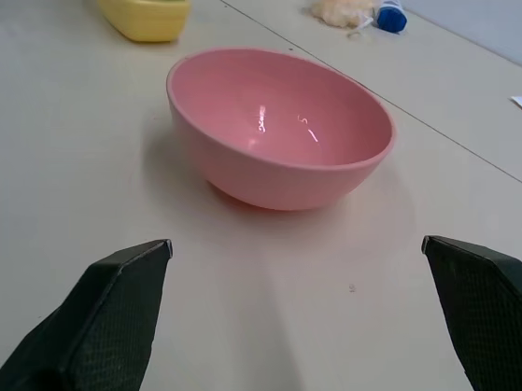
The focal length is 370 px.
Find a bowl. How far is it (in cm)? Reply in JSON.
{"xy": [280, 125], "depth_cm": 27.1}
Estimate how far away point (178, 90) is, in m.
0.21
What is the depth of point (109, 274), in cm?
7.0
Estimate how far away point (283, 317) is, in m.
0.18
